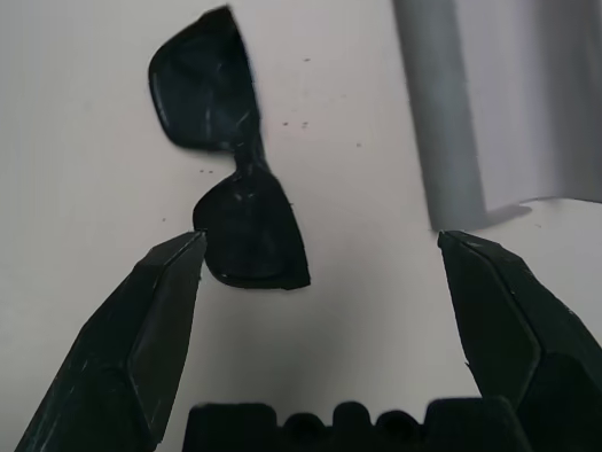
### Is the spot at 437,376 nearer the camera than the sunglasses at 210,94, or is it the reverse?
sunglasses at 210,94

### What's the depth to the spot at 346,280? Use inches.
10.2

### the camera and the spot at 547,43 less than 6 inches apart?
No.

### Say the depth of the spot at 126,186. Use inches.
8.5

